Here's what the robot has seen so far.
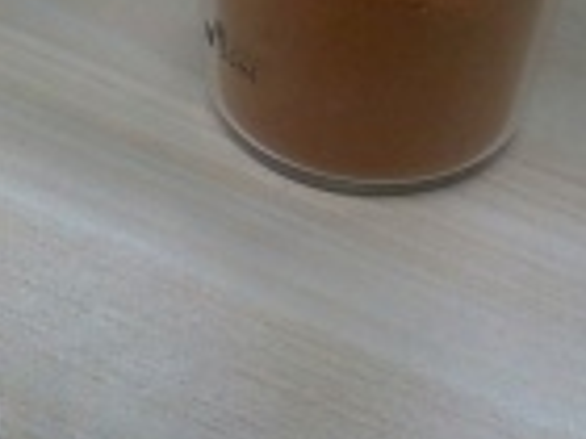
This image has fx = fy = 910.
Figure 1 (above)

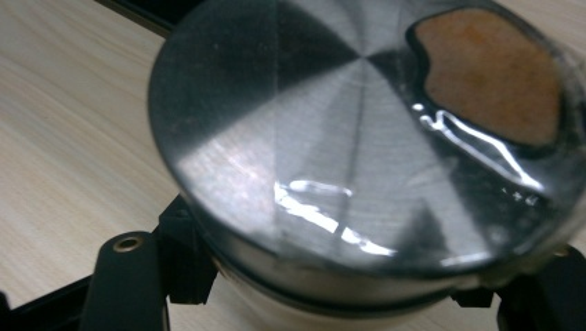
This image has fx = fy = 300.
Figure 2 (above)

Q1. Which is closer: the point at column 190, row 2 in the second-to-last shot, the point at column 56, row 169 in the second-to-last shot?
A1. The point at column 56, row 169 in the second-to-last shot, it seems.

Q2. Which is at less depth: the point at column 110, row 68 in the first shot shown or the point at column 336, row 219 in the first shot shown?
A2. The point at column 336, row 219 in the first shot shown is nearer the lens.

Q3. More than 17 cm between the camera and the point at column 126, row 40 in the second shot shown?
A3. yep

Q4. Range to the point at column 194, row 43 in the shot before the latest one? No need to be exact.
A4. That's 23 cm.

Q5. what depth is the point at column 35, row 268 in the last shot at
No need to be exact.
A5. I'd estimate 19 cm.

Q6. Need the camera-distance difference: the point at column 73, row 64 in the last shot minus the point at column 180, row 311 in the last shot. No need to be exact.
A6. 8 cm.

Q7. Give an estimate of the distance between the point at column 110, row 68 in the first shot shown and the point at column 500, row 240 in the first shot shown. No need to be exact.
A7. The distance is about 10 cm.

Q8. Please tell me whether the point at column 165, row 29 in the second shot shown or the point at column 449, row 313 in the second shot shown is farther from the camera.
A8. Looks like the point at column 165, row 29 in the second shot shown.

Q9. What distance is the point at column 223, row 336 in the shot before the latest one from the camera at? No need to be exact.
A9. 17 cm or so.

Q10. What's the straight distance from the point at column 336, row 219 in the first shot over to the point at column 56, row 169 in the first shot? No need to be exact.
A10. Just about 6 cm.

